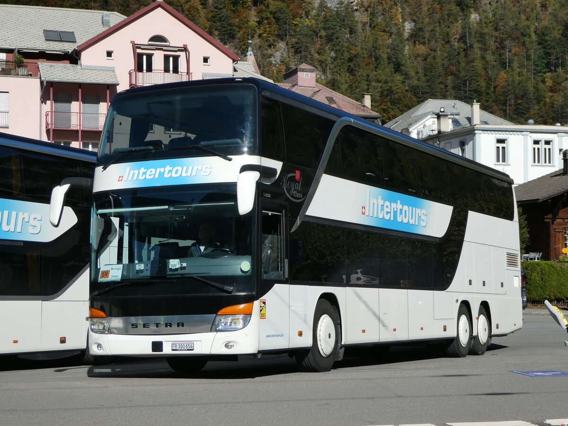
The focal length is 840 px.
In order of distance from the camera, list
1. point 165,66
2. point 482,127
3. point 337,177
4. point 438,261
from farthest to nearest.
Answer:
point 482,127 > point 165,66 > point 438,261 > point 337,177

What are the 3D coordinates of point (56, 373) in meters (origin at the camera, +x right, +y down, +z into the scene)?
(-3.70, 2.61, 13.68)

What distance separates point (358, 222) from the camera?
45.1 feet

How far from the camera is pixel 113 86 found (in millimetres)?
48156

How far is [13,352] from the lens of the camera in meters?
13.6

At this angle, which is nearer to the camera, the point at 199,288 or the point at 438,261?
the point at 199,288

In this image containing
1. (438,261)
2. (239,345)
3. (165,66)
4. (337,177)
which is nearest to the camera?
(239,345)

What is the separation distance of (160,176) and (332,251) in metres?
3.13

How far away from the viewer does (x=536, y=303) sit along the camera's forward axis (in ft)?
131

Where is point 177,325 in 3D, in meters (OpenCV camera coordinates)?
(-1.40, 1.48, 11.07)

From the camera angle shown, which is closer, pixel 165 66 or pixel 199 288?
pixel 199 288

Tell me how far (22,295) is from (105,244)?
3018 mm

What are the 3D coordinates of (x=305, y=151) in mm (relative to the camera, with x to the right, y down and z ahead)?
(312, -914, 12461)

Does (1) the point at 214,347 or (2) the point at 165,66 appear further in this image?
(2) the point at 165,66

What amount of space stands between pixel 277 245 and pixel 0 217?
465 centimetres

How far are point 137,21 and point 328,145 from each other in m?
39.3

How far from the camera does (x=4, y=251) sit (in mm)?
13359

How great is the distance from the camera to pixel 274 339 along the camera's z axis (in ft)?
37.0

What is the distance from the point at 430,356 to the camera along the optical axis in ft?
58.9

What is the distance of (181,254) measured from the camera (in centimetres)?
1114

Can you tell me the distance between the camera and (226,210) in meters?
11.1

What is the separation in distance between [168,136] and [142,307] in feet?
7.84

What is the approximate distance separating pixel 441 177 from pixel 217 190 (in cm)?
721
